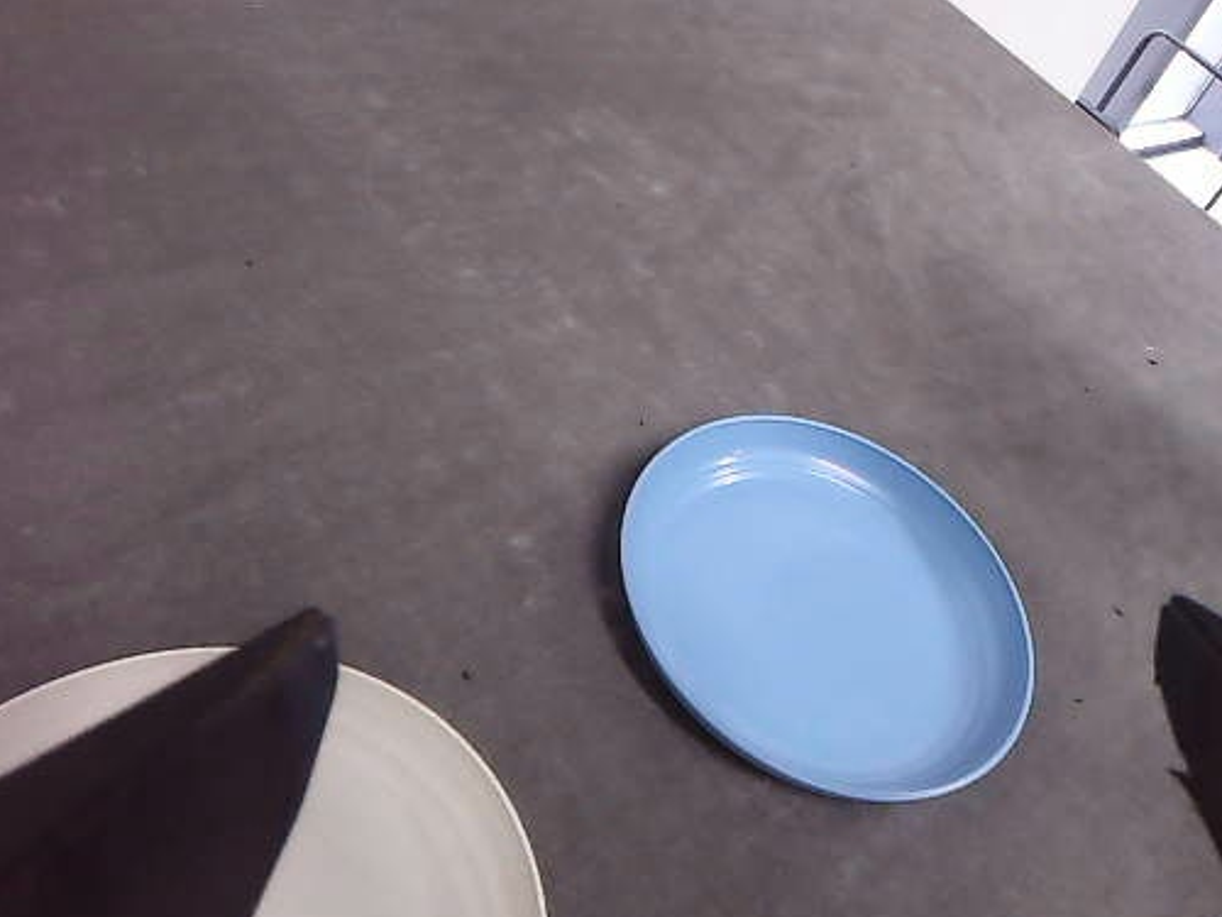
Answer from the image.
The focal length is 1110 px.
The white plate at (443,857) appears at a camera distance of 0.370 m.
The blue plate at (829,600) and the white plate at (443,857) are 0.204 m apart.
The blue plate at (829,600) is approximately 0.197 m in width.
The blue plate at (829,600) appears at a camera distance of 0.510 m.
